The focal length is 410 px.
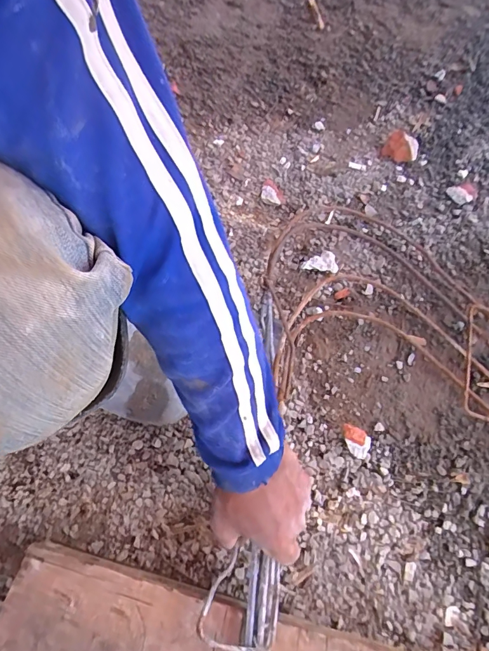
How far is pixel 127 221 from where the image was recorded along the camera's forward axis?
198mm

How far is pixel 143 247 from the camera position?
0.700 ft

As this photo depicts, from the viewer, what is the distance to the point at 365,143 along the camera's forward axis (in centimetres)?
72.7

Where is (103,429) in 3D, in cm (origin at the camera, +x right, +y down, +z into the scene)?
(-17.3, 12.8, 50.1)

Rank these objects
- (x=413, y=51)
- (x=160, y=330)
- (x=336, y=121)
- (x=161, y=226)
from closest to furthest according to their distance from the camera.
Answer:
(x=161, y=226) < (x=160, y=330) < (x=336, y=121) < (x=413, y=51)

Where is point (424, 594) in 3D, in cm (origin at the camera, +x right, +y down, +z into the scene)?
(19.5, 29.2, 44.2)

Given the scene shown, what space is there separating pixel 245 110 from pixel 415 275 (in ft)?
1.360

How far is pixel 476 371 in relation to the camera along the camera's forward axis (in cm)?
54.2

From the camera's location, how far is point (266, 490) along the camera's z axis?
1.224ft

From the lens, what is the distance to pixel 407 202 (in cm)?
67.9

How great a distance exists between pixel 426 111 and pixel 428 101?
32mm

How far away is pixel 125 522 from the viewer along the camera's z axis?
459 mm

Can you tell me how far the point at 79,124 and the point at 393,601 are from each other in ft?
1.700

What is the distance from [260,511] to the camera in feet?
1.226

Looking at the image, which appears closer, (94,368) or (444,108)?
(94,368)

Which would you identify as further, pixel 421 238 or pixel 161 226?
pixel 421 238

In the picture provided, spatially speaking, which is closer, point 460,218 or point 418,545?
point 418,545

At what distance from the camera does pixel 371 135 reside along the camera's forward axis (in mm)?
730

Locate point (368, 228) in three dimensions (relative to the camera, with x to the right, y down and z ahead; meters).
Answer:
(0.192, -0.151, 0.634)

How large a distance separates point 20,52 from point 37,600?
0.442 metres

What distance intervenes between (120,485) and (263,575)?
0.193m

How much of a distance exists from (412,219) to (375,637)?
0.564 metres

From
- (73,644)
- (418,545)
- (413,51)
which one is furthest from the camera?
(413,51)
